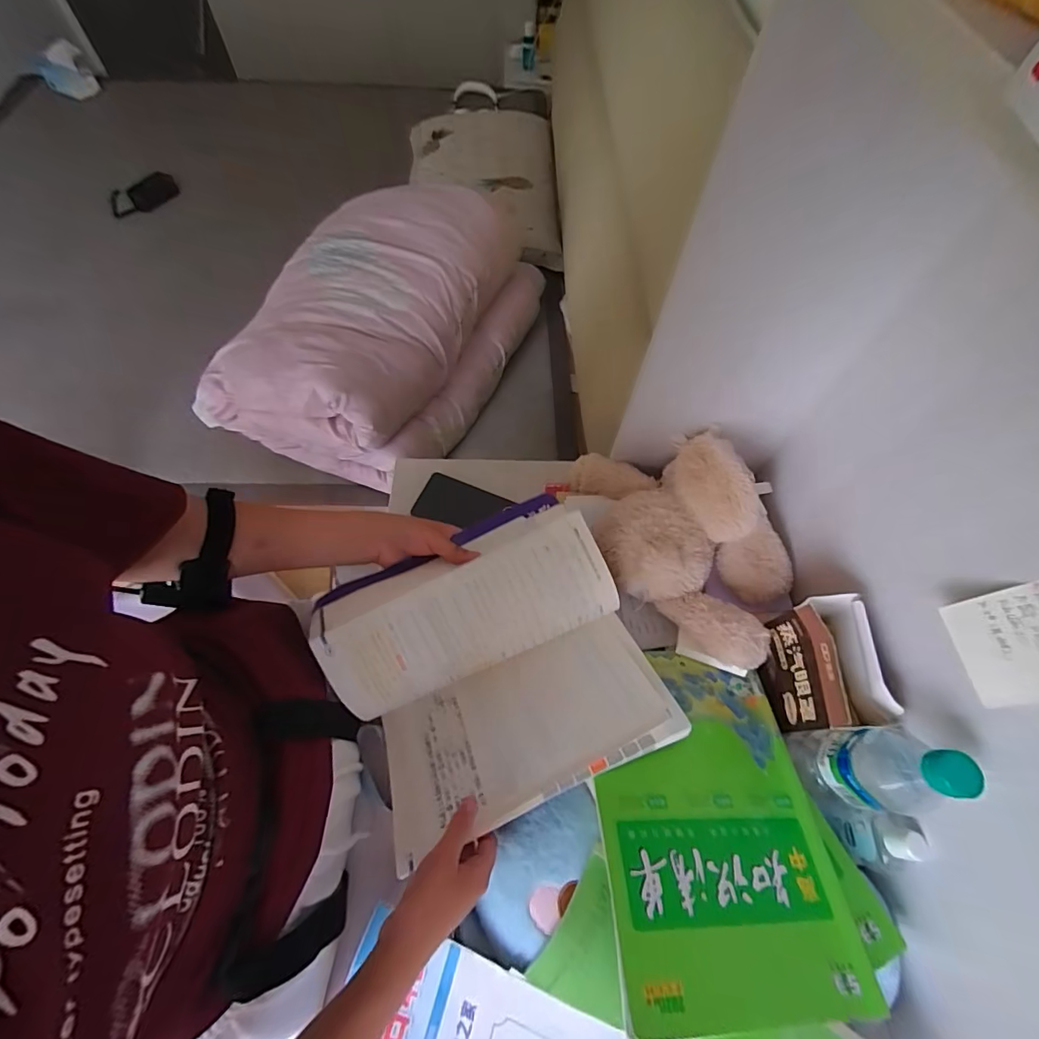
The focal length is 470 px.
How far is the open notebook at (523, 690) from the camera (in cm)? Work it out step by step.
Edges: (397, 871), (689, 723)
Actual size ~ 34.1 cm
Size in the image = sqrt((689 - 397)**2 + (871 - 723)**2) = 327 px
Distance from the camera = focal length * actual size / size in the image = 470 * 34.1 / 327 = 49.0 cm
